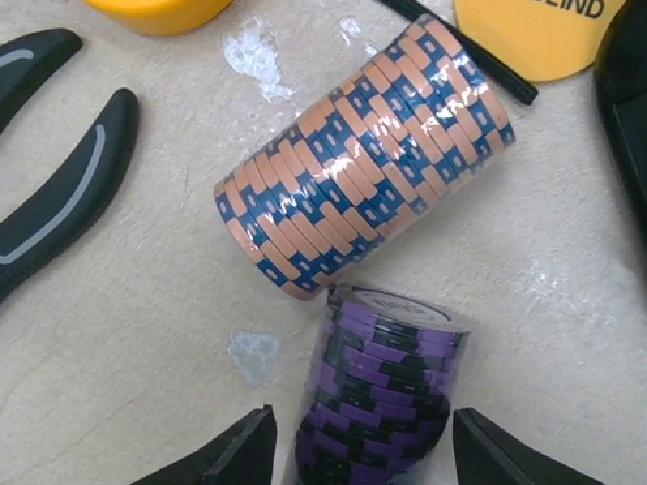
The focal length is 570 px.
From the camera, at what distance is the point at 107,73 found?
0.606 ft

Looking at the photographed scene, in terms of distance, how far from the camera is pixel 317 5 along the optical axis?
0.562 ft

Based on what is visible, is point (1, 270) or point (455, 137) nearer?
point (455, 137)

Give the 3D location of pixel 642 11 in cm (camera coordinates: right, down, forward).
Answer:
(7.8, -5.7, 13.4)

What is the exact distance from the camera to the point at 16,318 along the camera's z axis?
195mm

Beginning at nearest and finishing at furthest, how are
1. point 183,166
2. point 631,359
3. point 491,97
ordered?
point 491,97 → point 631,359 → point 183,166

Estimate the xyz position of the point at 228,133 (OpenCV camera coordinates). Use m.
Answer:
(-0.028, -0.033, 0.178)

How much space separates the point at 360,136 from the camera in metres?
0.13

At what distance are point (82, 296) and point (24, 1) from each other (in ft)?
0.31

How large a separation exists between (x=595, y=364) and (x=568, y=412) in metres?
0.02

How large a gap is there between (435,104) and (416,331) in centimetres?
5.2

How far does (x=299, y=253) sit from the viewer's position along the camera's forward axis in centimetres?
13.7

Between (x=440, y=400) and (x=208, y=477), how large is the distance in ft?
0.23

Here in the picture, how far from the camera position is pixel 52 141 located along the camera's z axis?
0.621 ft

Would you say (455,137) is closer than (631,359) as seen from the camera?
Yes

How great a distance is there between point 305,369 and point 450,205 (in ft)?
0.22

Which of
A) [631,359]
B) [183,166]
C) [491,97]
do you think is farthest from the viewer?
[183,166]

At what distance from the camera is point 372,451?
0.13 metres

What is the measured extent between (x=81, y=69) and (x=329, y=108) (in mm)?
94

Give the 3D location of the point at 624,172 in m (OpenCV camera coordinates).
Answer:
(0.081, -0.019, 0.146)

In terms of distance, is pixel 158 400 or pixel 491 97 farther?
pixel 158 400

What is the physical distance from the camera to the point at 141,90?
18.3 centimetres

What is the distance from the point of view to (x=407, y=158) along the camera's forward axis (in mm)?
131
